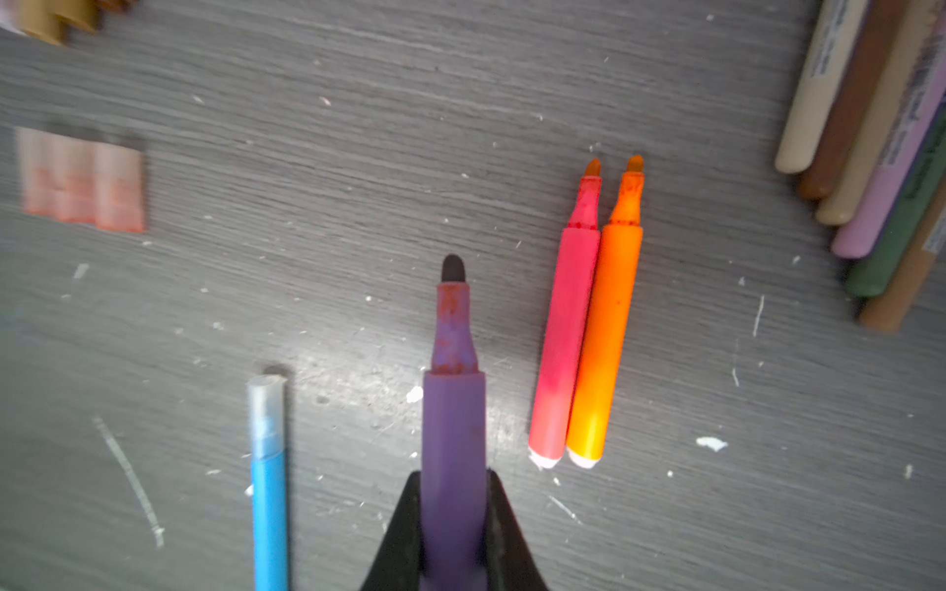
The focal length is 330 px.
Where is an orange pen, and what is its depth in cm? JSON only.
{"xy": [622, 235], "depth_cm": 12.7}
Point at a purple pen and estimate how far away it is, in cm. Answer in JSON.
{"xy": [455, 380], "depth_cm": 7.4}
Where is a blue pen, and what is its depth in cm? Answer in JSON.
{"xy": [264, 388], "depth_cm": 16.0}
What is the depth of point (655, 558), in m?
0.16
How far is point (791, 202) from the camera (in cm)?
13.1
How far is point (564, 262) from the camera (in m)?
0.13
